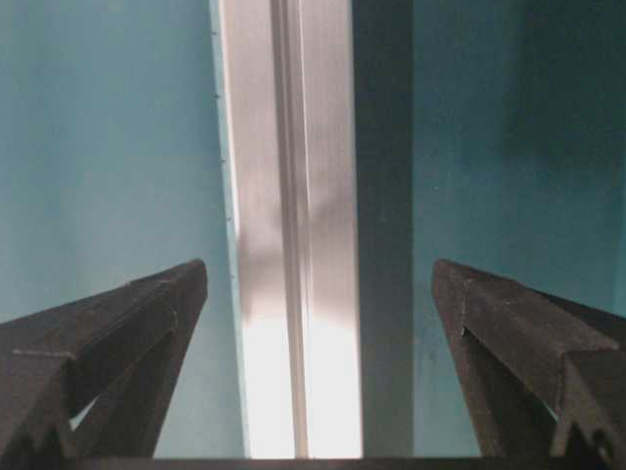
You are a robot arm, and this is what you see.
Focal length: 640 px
Q: Camera distance of point (484, 137)?
a. 7 inches b. 15 inches c. 11 inches
A: a.
Q: Could you estimate how far point (82, 259) is from the camera?
a. 17 inches b. 12 inches c. 6 inches d. 8 inches
A: d.
Q: Where along the depth axis is point (396, 148), counting from the camera?
a. 4 inches b. 1 inch c. 8 inches d. 2 inches
A: c.
Q: What's the distance between point (484, 137) and point (396, 148)? No need to be exact.
A: 1 inch
